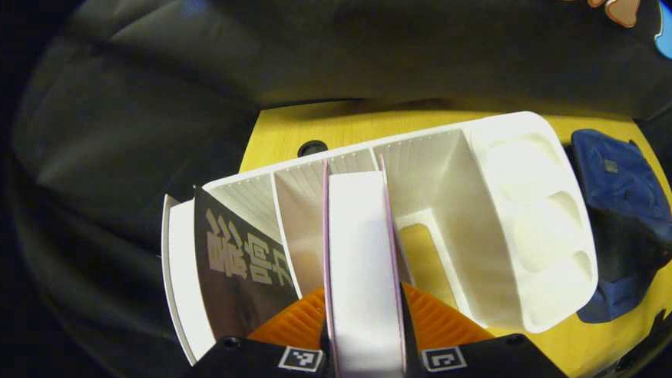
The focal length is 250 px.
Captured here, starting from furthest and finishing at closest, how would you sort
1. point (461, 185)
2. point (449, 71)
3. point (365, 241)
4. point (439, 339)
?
point (449, 71)
point (461, 185)
point (365, 241)
point (439, 339)

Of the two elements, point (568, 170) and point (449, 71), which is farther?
point (449, 71)

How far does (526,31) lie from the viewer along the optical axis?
0.554 feet

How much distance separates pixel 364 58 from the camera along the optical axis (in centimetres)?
27.2

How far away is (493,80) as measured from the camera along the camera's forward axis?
28.4 centimetres

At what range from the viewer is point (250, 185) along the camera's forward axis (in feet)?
0.62

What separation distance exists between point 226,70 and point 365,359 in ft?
1.26

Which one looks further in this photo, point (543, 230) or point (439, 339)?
point (543, 230)

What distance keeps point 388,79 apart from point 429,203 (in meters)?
0.21

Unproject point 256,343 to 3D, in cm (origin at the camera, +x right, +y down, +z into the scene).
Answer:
(-3.3, 6.6, 7.3)

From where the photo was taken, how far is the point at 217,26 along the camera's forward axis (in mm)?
202

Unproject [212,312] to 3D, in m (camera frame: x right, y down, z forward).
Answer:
(-0.069, 0.074, 0.104)

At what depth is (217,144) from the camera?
0.44 m

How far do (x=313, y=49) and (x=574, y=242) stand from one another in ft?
1.19

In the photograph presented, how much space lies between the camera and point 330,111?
1.610ft

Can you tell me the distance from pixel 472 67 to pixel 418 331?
352mm

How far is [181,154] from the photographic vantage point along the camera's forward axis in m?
0.39
